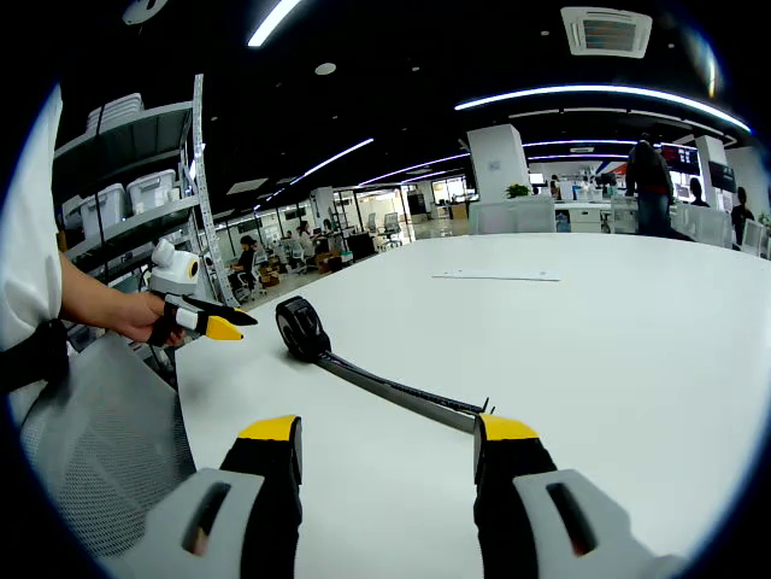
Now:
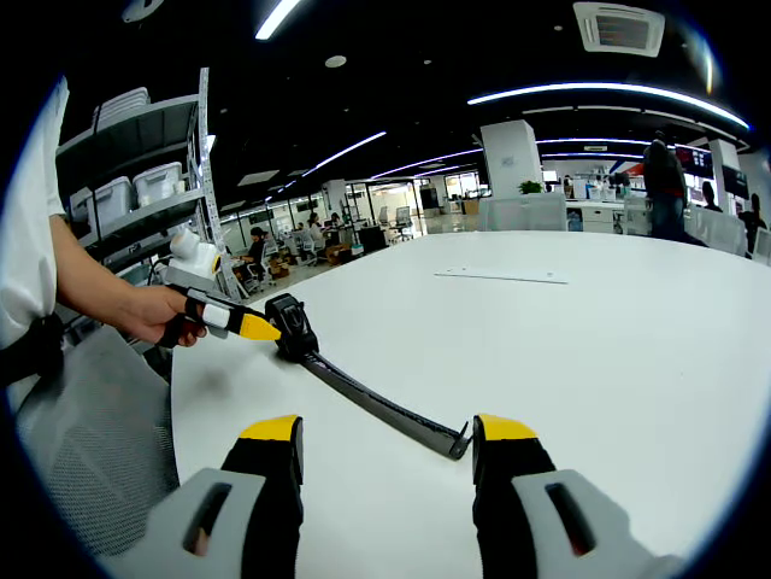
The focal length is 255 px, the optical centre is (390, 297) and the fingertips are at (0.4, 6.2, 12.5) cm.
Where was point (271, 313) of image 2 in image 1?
[284, 315]
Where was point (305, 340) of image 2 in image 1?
[319, 341]
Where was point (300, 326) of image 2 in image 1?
[314, 327]
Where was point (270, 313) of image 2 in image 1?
[282, 315]
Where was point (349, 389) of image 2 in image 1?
[369, 382]
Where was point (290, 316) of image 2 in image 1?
[305, 318]
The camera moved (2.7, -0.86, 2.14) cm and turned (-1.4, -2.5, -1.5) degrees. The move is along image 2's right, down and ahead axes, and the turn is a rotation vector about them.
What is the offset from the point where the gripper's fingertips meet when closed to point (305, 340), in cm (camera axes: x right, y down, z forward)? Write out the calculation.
Match in image 1: (319, 341)
Lens distortion: small
With the camera's turn undone = (319, 341) rotated by (1.4, 2.5, 1.5) degrees = (330, 332)
Shift in x = 330 - 305 = 25 px
Pixels from centre = 330 - 390 = -60 px
Depth = (focal length · move right - pixels from centre · move ahead) / shift = (255 · 2.7 - (-60) · 2.14) / 25 = (688.5 - (-128.4)) / 25 = 816.9 / 25 = 32.7 cm
Right of the camera ≈ -11.5 cm
Down from the camera ≈ 5.9 cm
Offset = (right, down, depth) - fingertips = (-11.5, 5.9, 32.7) - (0.4, 6.2, 12.5) = (-11.9, -0.3, 20.2) cm
Between the fingers? no
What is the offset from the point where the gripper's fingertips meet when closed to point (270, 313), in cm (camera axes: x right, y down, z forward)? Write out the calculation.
Match in image 1: (282, 315)
Lens distortion: too large to triangulate
Depth by eye ≈ 32.2 cm
Right of the camera ≈ -16.5 cm
Down from the camera ≈ 2.2 cm
Offset = (right, down, depth) - fingertips = (-16.5, 2.2, 32.2) - (0.4, 6.2, 12.5) = (-16.9, -4.0, 19.7) cm
Between the fingers? no
